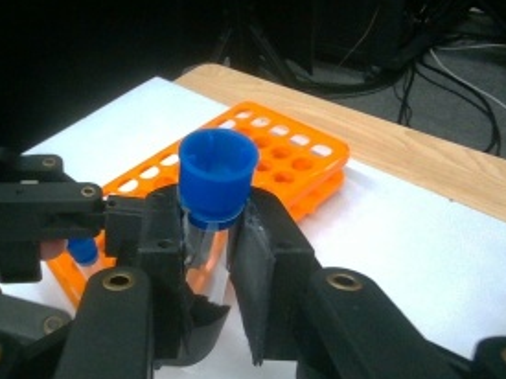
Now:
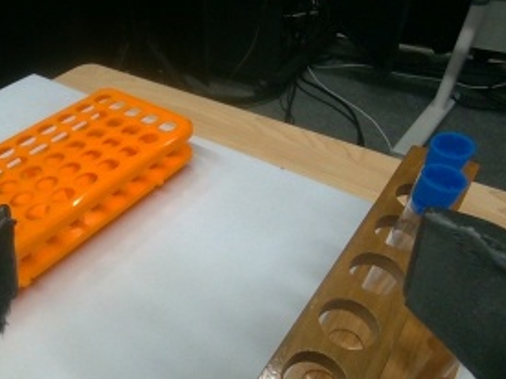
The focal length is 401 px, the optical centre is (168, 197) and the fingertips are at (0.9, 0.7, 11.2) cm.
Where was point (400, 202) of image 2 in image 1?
out of view
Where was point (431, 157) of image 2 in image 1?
out of view
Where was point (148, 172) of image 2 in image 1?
[303, 200]
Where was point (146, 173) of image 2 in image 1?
[300, 202]
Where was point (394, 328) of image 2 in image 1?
out of view
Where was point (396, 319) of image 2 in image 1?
out of view
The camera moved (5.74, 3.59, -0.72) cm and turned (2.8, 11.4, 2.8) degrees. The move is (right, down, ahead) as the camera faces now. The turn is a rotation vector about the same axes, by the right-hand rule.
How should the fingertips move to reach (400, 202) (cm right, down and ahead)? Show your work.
Match in image 1: out of view, so can't triangulate
Depth by eye ≈ 20.5 cm
Right of the camera ≈ 12.0 cm
Down from the camera ≈ 0.2 cm
From the fingertips = (right, down, depth) − fingertips = (12.0, 0.2, 20.5) − (0.9, 0.7, 11.2) = (11.1, -0.5, 9.3) cm
Between the fingers? no
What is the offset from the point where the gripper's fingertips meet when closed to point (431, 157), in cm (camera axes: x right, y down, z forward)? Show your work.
Match in image 1: out of view, so can't triangulate
Depth by eye ≈ 17.6 cm
Right of the camera = (x − centre x) × depth ÷ focal length = (431 − 168) × 17.6 ÷ 401 = 11.5 cm
Down from the camera = (y − centre y) × depth ÷ focal length = (157 − 197) × 17.6 ÷ 401 = -1.8 cm
From the fingertips = (right, down, depth) − fingertips = (11.5, -1.8, 17.6) − (0.9, 0.7, 11.2) = (10.6, -2.5, 6.4) cm
Between the fingers? no
